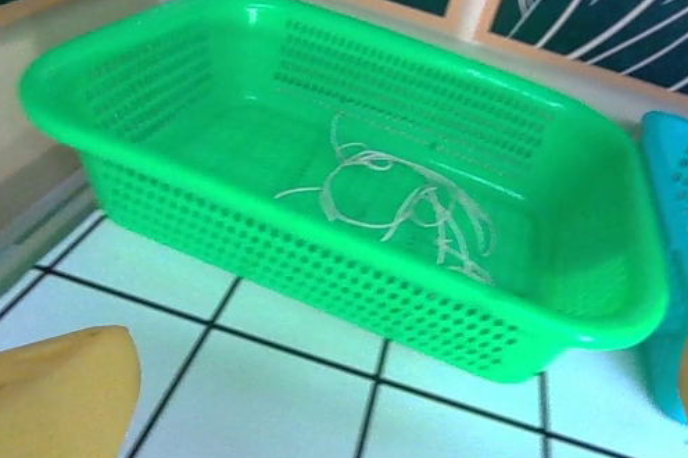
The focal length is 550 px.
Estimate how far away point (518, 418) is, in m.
0.310
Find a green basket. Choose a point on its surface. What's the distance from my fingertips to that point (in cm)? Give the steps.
Where the fingertips would meet: pixel (407, 357), depth ≈ 9.4 cm
Green basket: pixel (347, 251), depth ≈ 25.7 cm
Ahead = object depth - fingertip depth = 25.7 - 9.4 = 16.3 cm
Right of the fingertips ≈ -2.6 cm
Down from the fingertips ≈ 1.0 cm
Distance = sqrt(ahead^2 + right^2 + down^2) = sqrt(16.3^2 + (-2.6)^2 + 1.0^2) = 16.5 cm
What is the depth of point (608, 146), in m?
0.434
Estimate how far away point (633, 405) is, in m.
0.338
